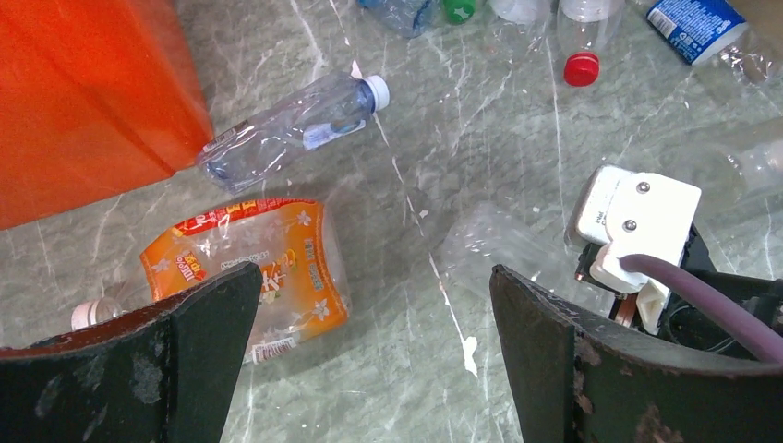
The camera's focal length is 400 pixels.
lateral delta fingertips to the bottle @ (324, 111)
Roughly is fine.

Should be 5 cm to the left.

How big is the gap between the gripper tips and the red cap @ (583, 65)? Roughly is fine.

Something like 35 cm.

What is the projected distance from the fingertips to the bottle @ (324, 111) along the approach direction? Roughly is fine.

I'd say 21 cm.

